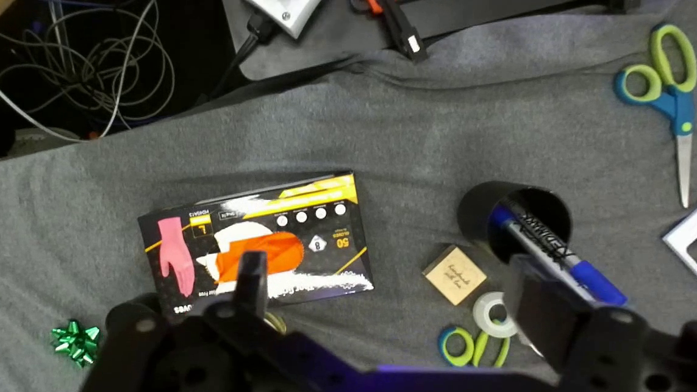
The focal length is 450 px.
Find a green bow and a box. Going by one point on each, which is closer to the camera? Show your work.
Green bow: at (75, 342), depth ≈ 54.4 cm
Box: at (294, 220), depth ≈ 47.4 cm
Comparison: 47.4 < 54.4
Answer: box
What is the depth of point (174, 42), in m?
1.191
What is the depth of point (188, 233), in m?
0.483
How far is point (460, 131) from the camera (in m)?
0.508
